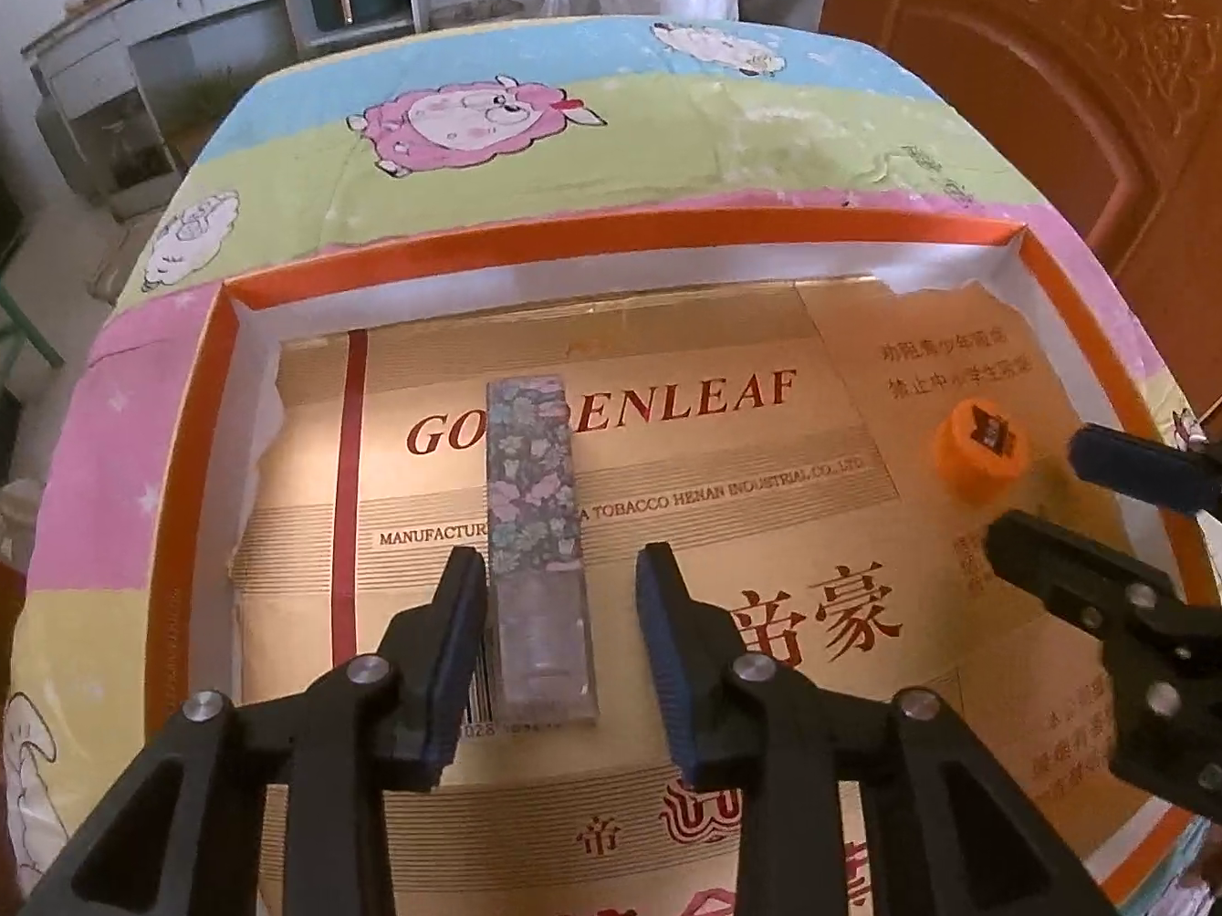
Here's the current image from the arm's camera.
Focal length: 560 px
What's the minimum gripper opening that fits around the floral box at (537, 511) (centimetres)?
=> 1.9 centimetres.
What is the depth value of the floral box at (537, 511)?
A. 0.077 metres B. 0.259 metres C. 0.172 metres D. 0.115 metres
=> D. 0.115 metres
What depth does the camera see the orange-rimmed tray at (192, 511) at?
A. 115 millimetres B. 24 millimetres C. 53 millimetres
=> A. 115 millimetres
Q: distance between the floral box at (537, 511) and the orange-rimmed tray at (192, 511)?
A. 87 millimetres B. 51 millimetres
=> A. 87 millimetres
